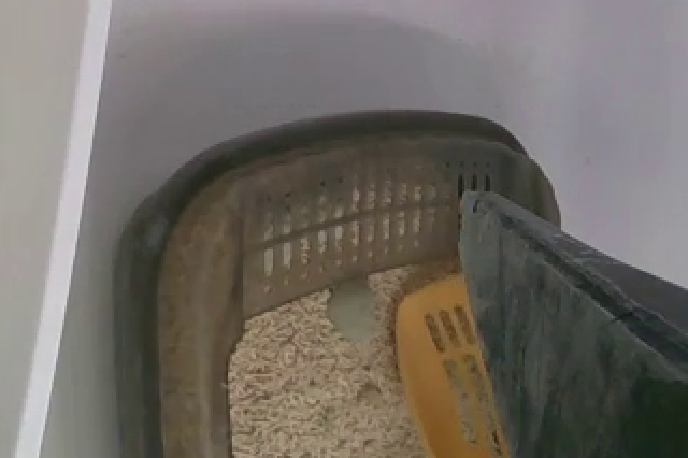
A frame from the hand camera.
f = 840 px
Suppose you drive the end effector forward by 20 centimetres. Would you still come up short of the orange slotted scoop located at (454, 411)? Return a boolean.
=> false
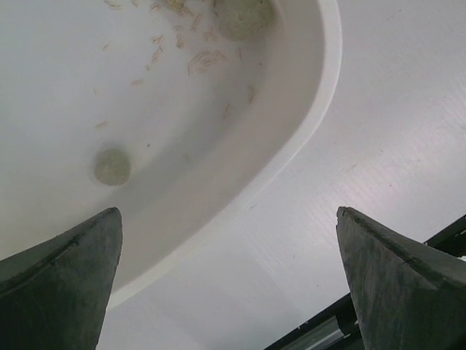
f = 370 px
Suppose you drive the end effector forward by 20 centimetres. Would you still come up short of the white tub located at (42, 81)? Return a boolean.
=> false
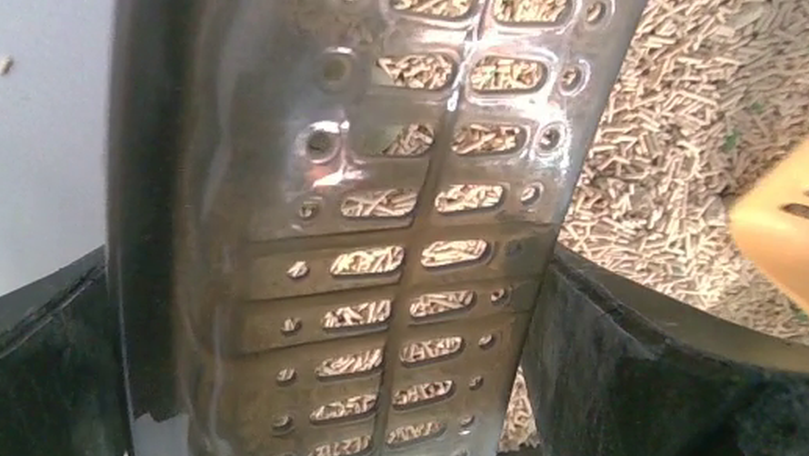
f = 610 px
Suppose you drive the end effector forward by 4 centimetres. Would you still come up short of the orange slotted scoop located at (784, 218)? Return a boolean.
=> false
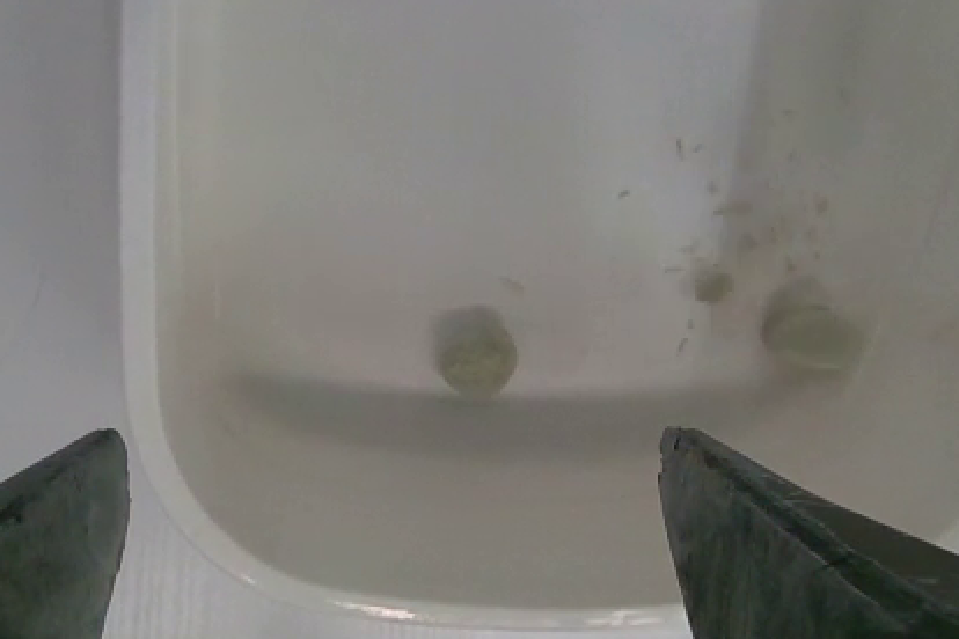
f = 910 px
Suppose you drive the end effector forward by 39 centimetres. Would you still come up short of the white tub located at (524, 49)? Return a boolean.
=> false
